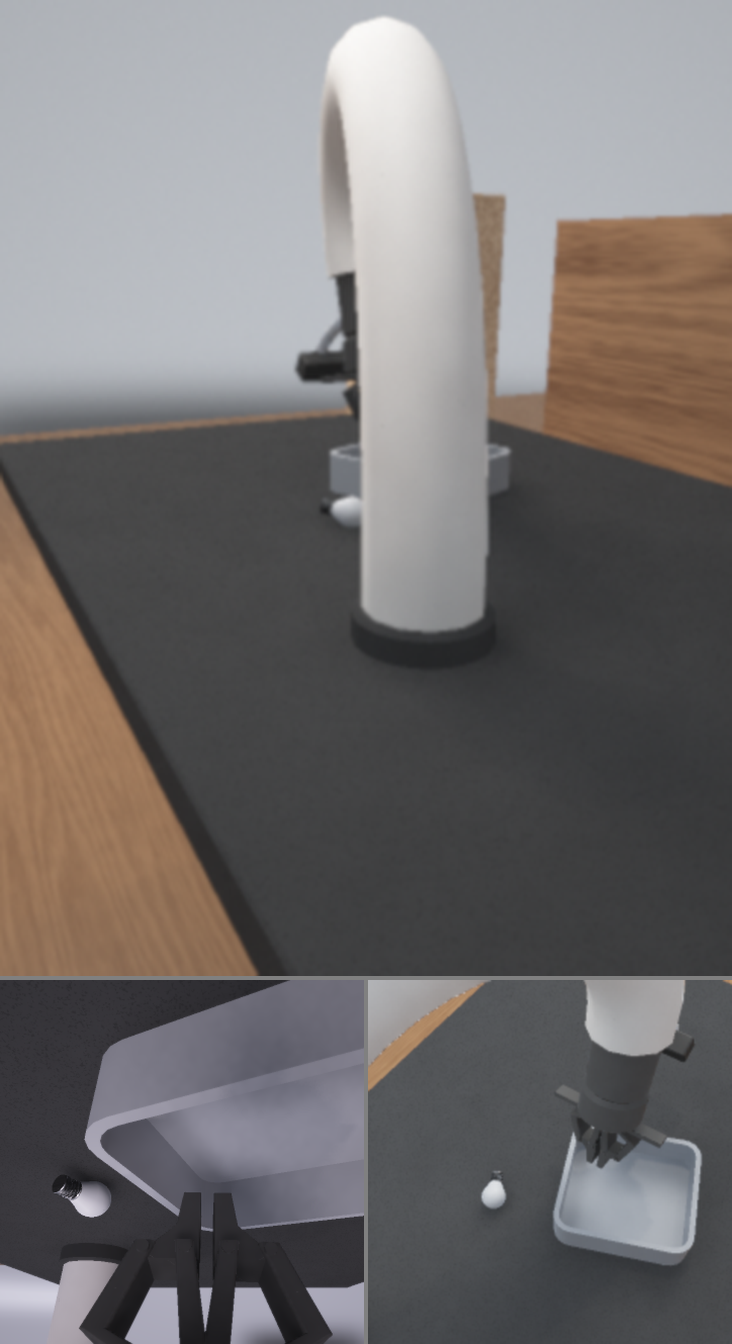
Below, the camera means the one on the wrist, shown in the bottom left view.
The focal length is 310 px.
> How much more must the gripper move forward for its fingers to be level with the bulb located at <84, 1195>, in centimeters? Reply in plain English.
The forward distance from the fingertips along the approach axis to the bulb located at <84, 1195> is 4.9 cm.
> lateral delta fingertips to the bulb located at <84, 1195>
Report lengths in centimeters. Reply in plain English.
I need to move sideways to line up with the bulb located at <84, 1195>, and the move is 8.5 cm left.
